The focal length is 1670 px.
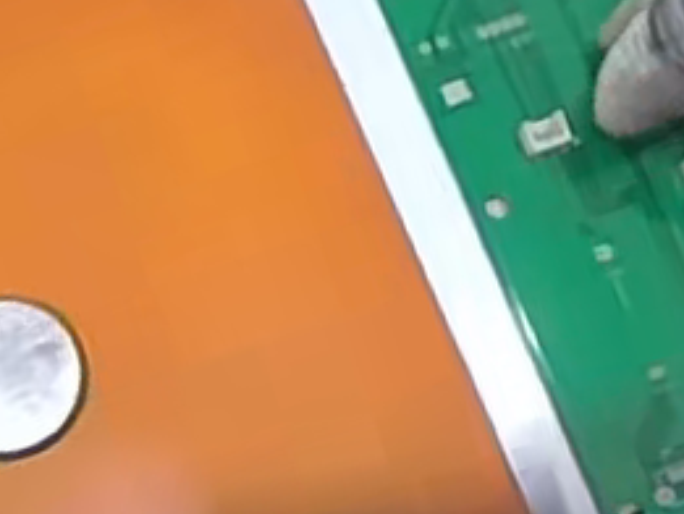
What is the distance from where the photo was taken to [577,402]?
32.0cm

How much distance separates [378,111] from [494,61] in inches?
0.98

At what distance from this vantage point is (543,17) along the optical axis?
332 mm

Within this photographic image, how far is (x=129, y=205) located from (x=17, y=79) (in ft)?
0.116

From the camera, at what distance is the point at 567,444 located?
319 millimetres

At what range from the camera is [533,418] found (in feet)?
1.048

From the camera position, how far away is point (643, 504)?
1.036 ft

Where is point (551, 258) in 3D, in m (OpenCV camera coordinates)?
(0.040, 0.000, 0.325)

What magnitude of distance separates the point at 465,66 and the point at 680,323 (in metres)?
0.064

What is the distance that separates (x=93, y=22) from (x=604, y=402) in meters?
0.126

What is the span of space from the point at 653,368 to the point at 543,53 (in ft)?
0.212

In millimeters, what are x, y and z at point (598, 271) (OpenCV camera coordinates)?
(49, 3, 323)

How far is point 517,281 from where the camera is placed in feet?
1.063

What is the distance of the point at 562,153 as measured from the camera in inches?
12.81

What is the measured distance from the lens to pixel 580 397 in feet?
1.048

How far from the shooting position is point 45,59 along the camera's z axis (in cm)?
33.8

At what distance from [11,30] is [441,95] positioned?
0.291 feet

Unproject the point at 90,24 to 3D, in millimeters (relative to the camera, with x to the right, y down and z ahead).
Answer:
(-51, -47, 338)
